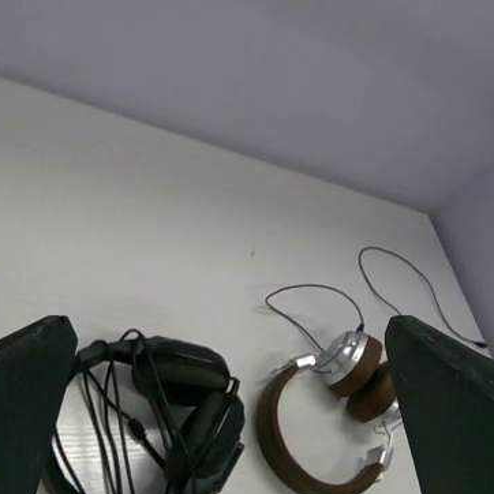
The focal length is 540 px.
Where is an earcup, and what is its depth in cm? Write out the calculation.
Location: (373, 400)
Opposite edges: (364, 385), (389, 407)
Apparent size = √((389 - 364)² + (407 - 385)²) = 33 px
True size ≈ 3.5 cm
Distance = focal length · true size / apparent size = 540 · 3.5 / 33 = 57.3 cm
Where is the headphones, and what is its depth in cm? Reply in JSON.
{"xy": [176, 373], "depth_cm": 47.3}
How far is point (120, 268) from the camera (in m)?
0.58
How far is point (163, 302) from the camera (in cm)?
58.5
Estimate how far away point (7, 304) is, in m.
0.49
